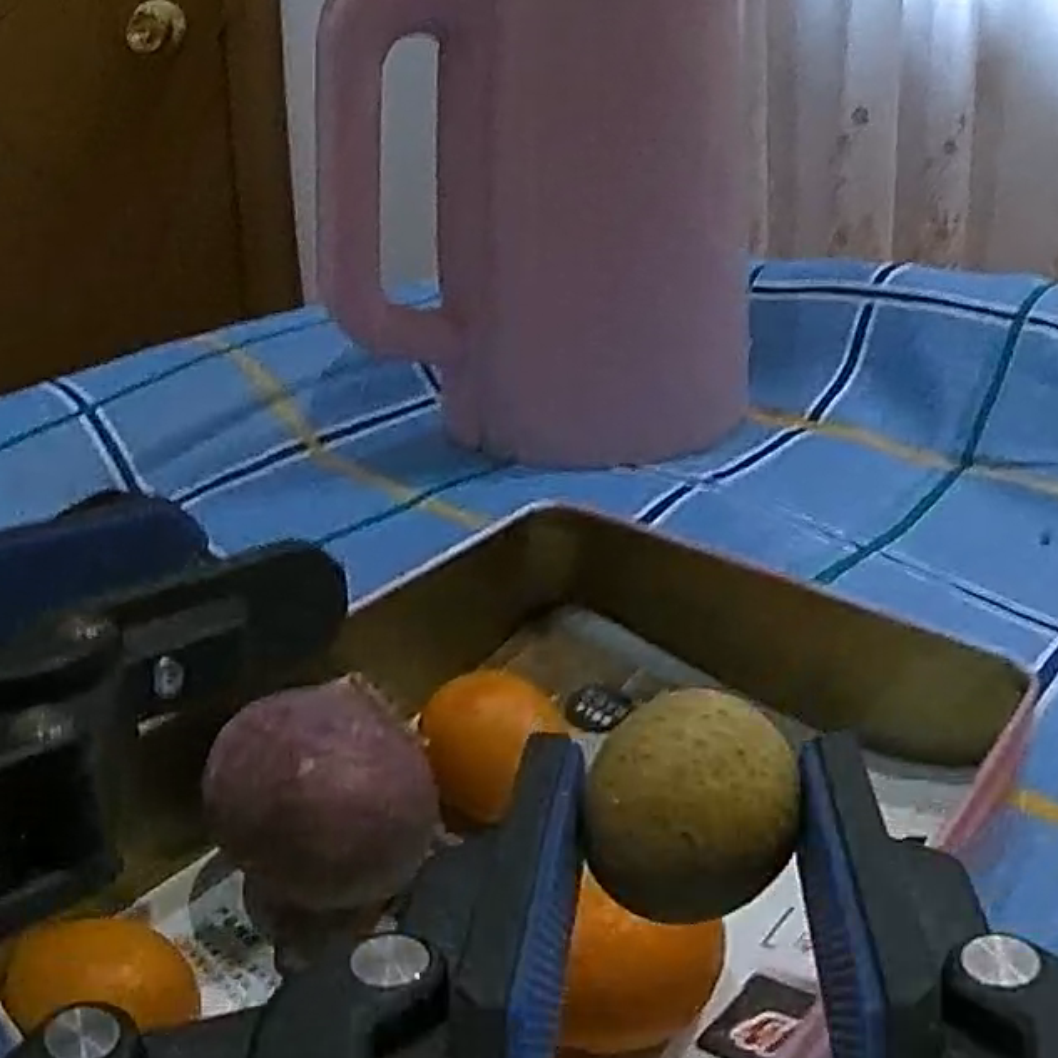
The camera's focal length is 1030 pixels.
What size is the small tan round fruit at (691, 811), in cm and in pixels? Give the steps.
Physical span: about 2.7 cm
Edge pixels: (691, 689), (691, 921)
Span in the image = 921 - 689 = 232 px
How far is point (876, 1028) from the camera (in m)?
0.07
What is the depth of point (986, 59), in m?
1.13
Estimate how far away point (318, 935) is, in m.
0.20
